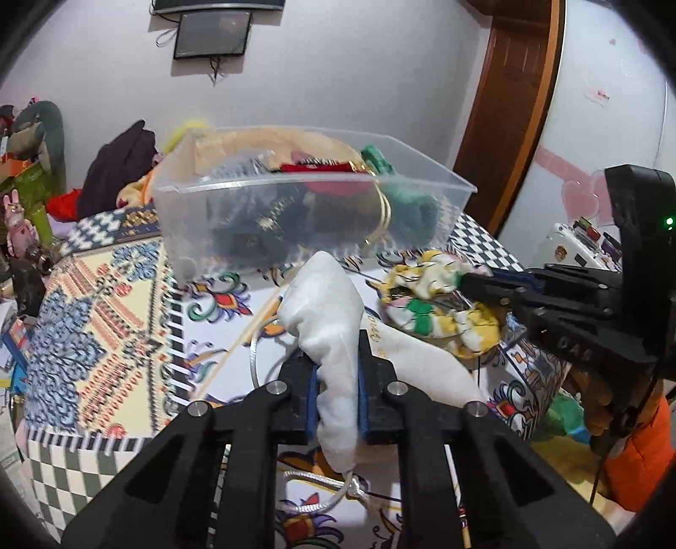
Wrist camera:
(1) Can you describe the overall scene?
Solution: A table with a colorful patterned cover holds a clear plastic bin filled with assorted items, along with some soft fabric pieces in front of it. Black grippers reach in from the bottom and the right. Behind the table are a pale wall, a brown wooden door and some clutter on the left.
(2) Depth order question: does pixel x=344, y=116 come after the white drawstring pouch at x=334, y=320 going away from the camera?
Solution: yes
(3) How far is pixel x=385, y=107 from the white drawstring pouch at x=334, y=320? Measure in centimeters.
Solution: 195.1
(4) Estimate how far pixel x=148, y=374 lies from pixel x=351, y=179 in the physical scene. Measure in centimeters.
Solution: 17.1
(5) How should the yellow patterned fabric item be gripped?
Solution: Pinch a fold of the fabric gently.
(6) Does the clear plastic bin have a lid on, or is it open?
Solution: The clear plastic bin is open at the top.
